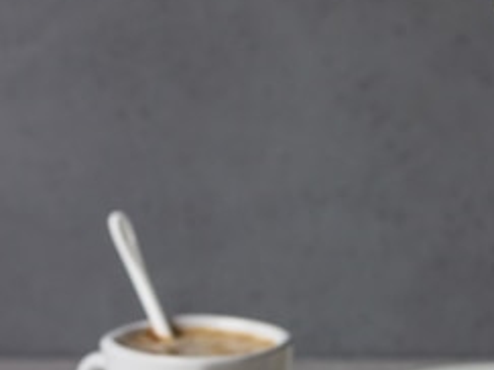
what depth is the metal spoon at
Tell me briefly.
Estimated at 1.48 metres.
